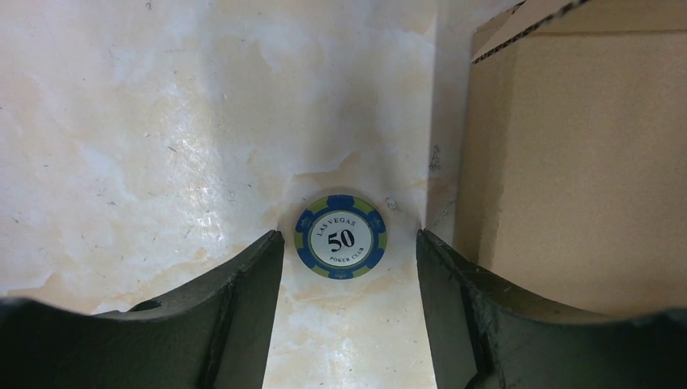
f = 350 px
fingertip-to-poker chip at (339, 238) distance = 0.5 cm
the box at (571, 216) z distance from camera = 15.0 cm
